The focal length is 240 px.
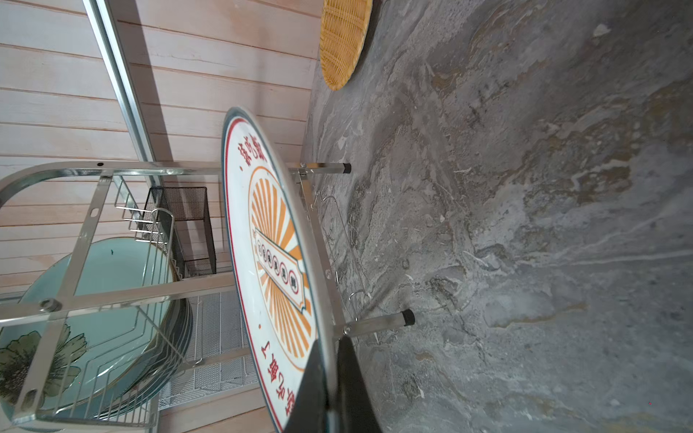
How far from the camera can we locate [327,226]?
51.5 cm

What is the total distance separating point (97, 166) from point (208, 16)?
346 mm

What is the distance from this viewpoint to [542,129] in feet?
0.529

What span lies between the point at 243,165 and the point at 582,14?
205 mm

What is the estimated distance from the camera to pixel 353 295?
1.375 feet

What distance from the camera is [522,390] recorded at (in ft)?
0.598

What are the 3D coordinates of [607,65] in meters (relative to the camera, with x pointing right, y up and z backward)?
(0.133, 0.073, -0.134)

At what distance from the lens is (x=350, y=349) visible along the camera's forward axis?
86 millimetres

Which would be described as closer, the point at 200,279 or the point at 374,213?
the point at 200,279

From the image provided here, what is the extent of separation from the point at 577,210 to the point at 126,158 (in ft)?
2.642

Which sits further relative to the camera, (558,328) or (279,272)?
(558,328)

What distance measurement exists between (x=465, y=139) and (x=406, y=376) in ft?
0.846

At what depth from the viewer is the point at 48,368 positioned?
16.9cm

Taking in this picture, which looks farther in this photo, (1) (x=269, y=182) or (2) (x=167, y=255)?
(2) (x=167, y=255)

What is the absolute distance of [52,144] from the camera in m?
0.493

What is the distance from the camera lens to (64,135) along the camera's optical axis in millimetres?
490

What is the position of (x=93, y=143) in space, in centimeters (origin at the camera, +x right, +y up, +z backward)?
(-58.5, 15.9, -51.9)
